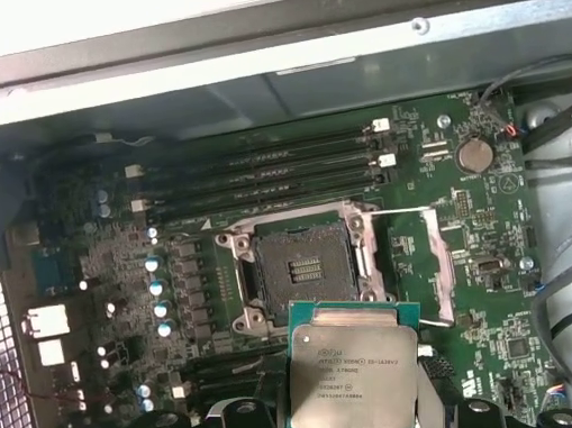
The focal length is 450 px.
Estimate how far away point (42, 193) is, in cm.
28.0
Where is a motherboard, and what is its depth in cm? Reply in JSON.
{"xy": [187, 243], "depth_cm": 27.8}
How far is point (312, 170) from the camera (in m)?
0.275
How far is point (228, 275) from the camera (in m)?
0.281
